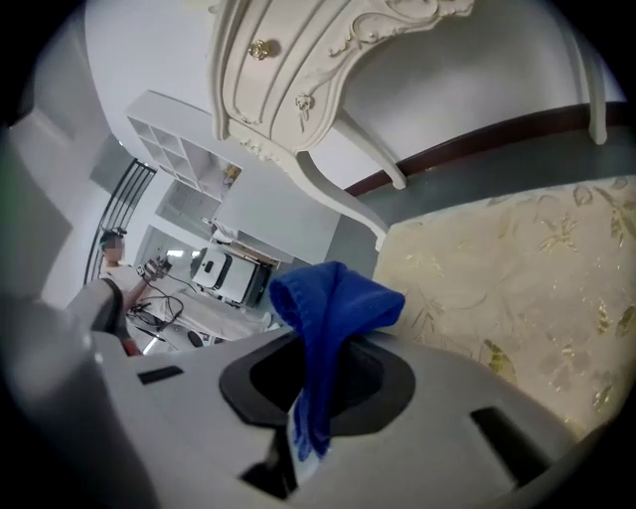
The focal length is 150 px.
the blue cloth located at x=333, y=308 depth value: 9 cm
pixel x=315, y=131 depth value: 23 cm
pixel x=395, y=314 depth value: 9 cm
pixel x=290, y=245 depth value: 93 cm
